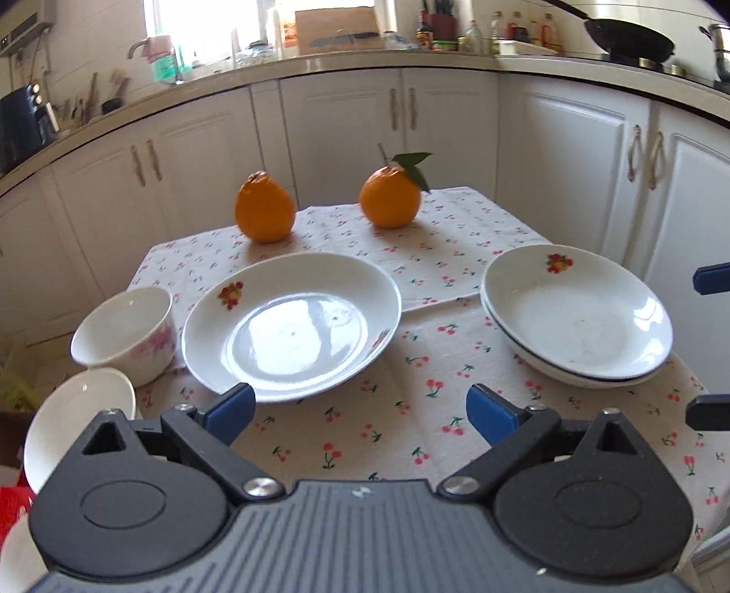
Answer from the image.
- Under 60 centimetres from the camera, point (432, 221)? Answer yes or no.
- yes
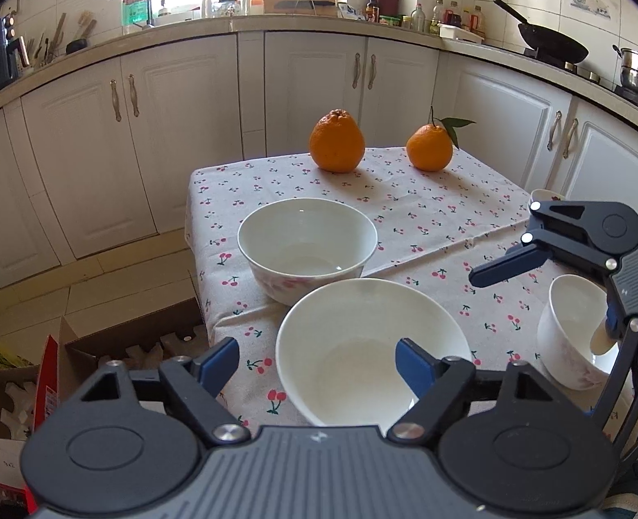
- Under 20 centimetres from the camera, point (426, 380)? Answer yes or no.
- yes
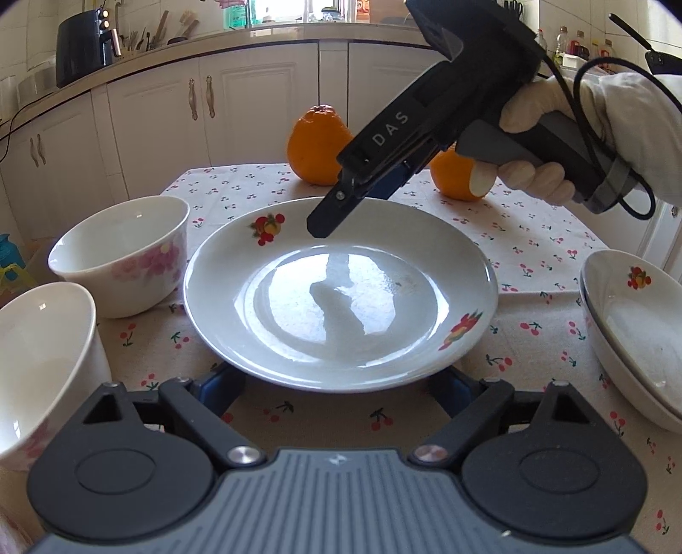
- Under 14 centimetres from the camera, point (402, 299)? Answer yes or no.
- no
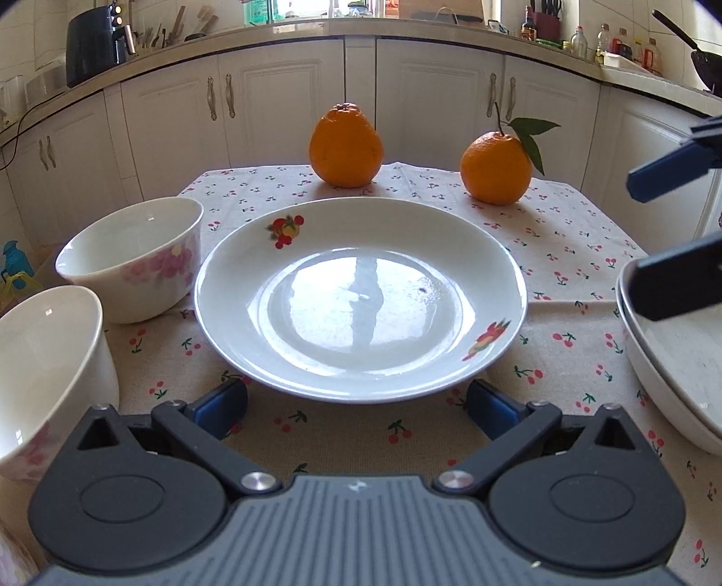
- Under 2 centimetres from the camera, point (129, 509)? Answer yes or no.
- no
